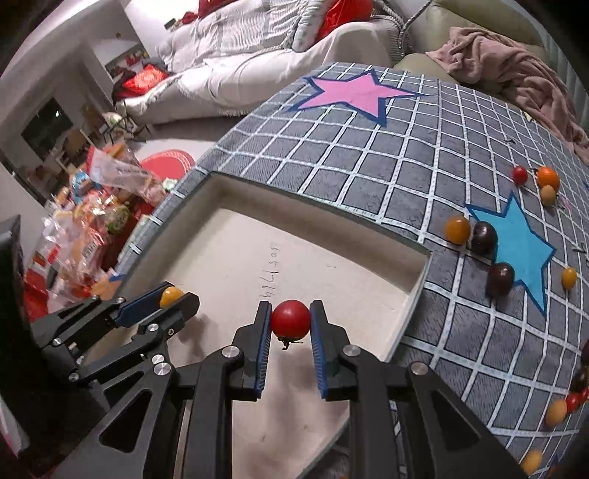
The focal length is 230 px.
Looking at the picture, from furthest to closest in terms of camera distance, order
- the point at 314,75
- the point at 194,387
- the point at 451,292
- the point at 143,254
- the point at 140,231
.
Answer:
the point at 314,75 → the point at 140,231 → the point at 143,254 → the point at 451,292 → the point at 194,387

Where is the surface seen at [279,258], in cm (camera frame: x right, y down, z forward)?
(-0.8, 0.5, 17.9)

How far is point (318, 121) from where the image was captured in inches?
10.56

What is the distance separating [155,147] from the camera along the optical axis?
1.745 metres

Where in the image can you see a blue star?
(523, 243)

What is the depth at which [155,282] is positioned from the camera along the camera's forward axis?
0.198 meters

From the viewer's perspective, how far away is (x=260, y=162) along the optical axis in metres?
0.250

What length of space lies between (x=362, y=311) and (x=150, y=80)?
105.88 inches

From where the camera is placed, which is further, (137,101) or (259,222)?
(137,101)

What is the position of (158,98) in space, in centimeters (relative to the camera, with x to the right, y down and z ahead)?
(-108.3, -127.5, 132.8)

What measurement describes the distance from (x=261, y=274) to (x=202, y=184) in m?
0.113

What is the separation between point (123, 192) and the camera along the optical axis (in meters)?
0.576

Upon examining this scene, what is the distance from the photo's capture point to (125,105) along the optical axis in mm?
1501

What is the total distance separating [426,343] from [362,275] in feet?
0.226

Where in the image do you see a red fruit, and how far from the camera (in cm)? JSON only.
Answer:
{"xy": [291, 319], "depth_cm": 10.3}

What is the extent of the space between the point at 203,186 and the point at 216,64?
1.482m

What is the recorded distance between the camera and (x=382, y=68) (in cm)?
33.7

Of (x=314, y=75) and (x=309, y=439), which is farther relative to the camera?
(x=314, y=75)

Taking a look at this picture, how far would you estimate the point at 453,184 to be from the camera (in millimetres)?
174

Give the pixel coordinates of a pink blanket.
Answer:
(515, 66)
